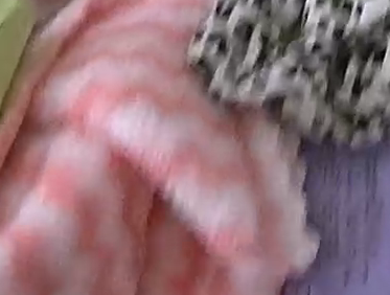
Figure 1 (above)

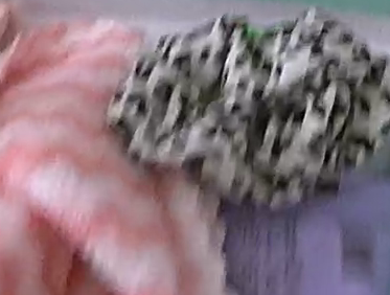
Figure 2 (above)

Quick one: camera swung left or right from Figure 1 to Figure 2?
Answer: right
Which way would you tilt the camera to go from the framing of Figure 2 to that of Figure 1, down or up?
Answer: down
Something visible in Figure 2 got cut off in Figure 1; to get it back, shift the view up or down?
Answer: up
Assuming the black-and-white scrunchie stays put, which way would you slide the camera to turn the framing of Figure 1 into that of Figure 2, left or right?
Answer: right
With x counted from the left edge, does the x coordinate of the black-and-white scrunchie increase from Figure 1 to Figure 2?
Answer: no
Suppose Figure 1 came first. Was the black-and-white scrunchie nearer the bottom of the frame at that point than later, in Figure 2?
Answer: no
